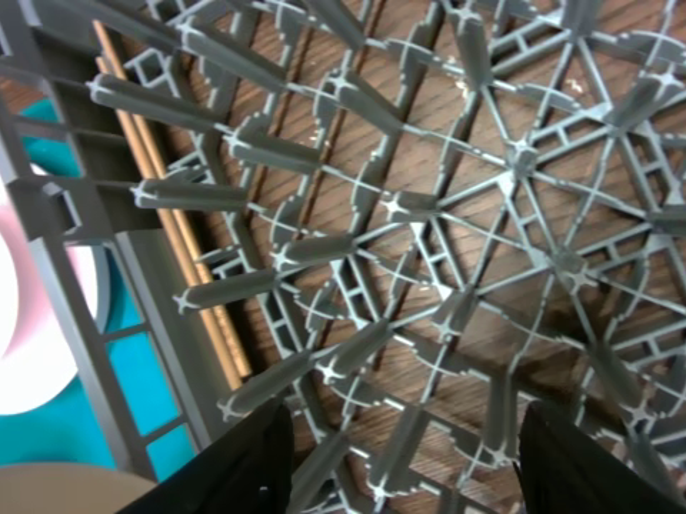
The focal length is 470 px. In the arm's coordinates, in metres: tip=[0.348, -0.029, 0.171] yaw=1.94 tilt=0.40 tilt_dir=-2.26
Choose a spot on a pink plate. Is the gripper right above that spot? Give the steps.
Pink plate: pixel (10, 386)
Going straight down, the gripper lands at: (463, 303)
Offset right in the image ≈ -0.320 m
Offset up in the image ≈ -0.078 m
Image right, in the arm's axes = (cos(yaw), sin(yaw)) = (cos(1.94), sin(1.94)) = (-0.361, 0.933)
Image up, in the arm's axes = (-sin(yaw), cos(yaw)) = (-0.933, -0.361)
Move = offset right × image right + offset up × image up = -0.320 × (-0.361, 0.933) + (-0.078) × (-0.933, -0.361) = (0.188, -0.270) m
New position = tip + move = (0.348, -0.029) + (0.188, -0.270) = (0.536, -0.299) m
Distance to move = √(0.188² + (-0.270)²) = 0.329 m
Lined up (within 0.02 m)? 0.329 ≥ 0.02, so no
